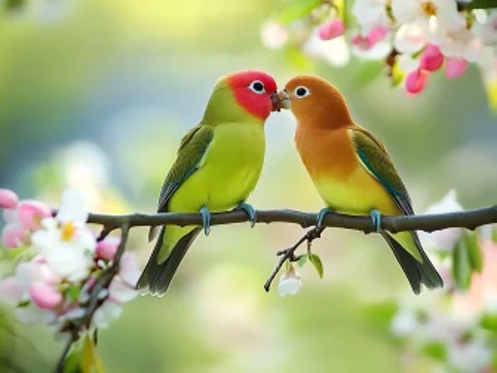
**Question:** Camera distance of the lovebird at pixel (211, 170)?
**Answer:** 911 mm.

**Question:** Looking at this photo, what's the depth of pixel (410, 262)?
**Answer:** 923 mm.

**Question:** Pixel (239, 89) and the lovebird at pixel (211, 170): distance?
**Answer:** 50 mm.

